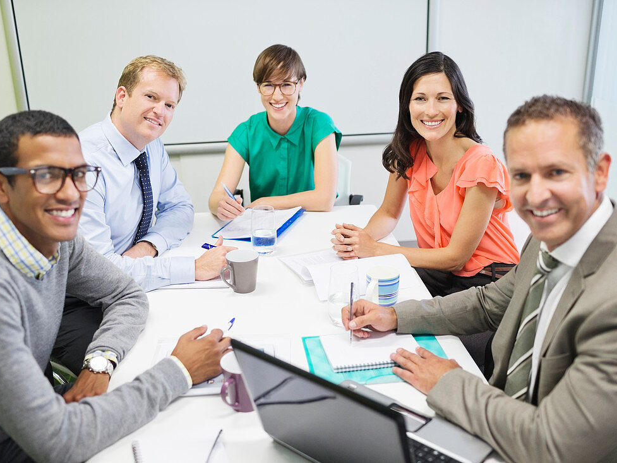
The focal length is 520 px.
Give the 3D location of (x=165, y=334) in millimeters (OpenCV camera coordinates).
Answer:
(-371, 267, 1351)

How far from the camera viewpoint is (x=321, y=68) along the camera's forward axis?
363cm

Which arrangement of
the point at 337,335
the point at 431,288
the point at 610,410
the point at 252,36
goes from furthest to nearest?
the point at 252,36 > the point at 431,288 > the point at 337,335 > the point at 610,410

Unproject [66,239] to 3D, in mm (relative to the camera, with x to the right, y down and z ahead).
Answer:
(-505, 16, 1081)

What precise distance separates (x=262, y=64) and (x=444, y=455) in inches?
78.8

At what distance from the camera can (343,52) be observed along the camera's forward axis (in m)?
3.61

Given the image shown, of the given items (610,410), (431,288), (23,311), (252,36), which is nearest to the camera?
(610,410)

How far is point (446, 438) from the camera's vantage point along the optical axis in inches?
37.7

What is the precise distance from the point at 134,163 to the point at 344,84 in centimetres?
204

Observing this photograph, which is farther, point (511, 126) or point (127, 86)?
point (127, 86)

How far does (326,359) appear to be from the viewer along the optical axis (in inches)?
47.6

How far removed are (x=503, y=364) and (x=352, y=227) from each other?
804 millimetres

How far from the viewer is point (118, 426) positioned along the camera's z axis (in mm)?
969

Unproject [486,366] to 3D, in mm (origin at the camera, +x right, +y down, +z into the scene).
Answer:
(513, 388, 1520)

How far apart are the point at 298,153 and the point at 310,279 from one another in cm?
123

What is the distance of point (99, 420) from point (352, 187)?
3.13 m

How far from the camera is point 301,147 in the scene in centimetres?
273

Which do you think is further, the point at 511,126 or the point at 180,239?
the point at 180,239

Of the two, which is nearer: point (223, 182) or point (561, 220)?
point (561, 220)

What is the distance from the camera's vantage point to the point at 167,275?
64.5 inches

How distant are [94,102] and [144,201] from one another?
1.87 meters

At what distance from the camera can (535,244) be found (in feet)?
3.97

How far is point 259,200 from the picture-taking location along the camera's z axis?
244cm
